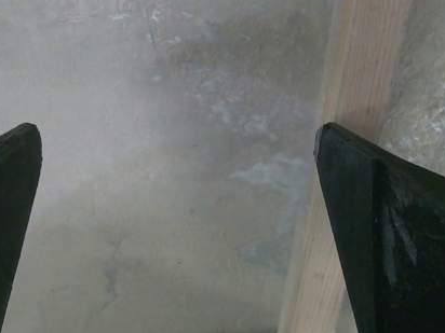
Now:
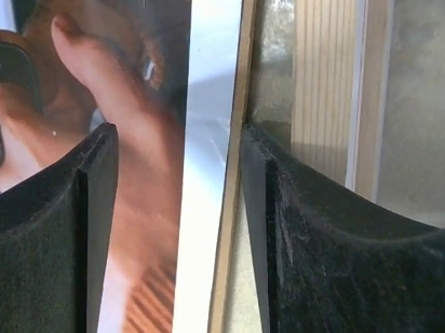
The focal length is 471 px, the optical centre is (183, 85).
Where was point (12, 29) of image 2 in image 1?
out of view
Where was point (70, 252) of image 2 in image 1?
on the gripper
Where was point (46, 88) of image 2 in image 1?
out of view
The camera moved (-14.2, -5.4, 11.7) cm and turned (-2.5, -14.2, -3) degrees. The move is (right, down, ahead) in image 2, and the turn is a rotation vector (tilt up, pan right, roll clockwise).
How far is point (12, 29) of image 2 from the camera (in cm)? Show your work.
Same point in image 1: out of view, so can't triangulate
Depth by eye ≈ 19.2 cm
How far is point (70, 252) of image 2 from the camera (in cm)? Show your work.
Same point in image 1: it moves with the camera, so can't triangulate
Depth by eye ≈ 8.4 cm
